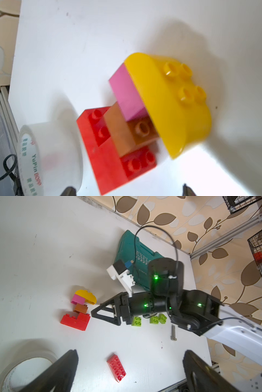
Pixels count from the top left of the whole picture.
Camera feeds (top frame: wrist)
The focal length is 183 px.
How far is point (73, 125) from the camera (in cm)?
21.0
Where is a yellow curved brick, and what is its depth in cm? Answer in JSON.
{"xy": [171, 105], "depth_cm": 9.1}
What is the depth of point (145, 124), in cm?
11.5
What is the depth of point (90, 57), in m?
0.180
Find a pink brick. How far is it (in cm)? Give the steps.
Location: (127, 94)
Endpoints: (116, 71), (137, 117)
Size in pixels = sqrt((137 - 116)**2 + (117 - 71)**2) = 51 px
True size ~ 3.0 cm
Depth = focal length * true size / size in pixels = 183 * 3.0 / 51 = 10.8 cm
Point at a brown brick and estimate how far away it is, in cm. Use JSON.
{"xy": [129, 133], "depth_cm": 11.2}
